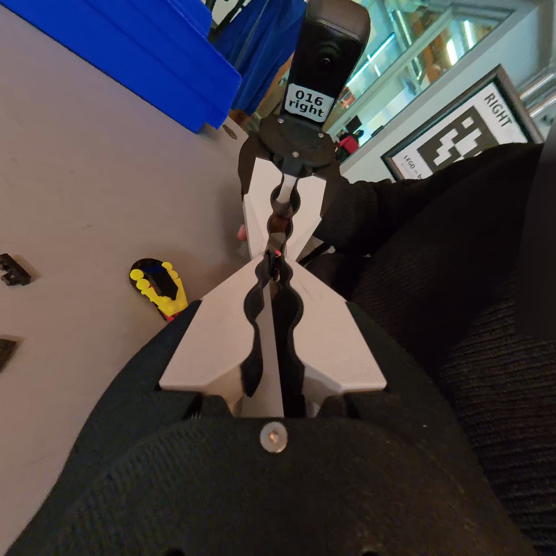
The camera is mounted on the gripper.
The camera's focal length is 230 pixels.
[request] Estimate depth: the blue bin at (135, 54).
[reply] About 25.5 centimeters.
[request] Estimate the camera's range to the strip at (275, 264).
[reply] 12.6 centimeters from the camera.
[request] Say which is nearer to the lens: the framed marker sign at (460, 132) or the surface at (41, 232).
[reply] The surface at (41, 232), it seems.
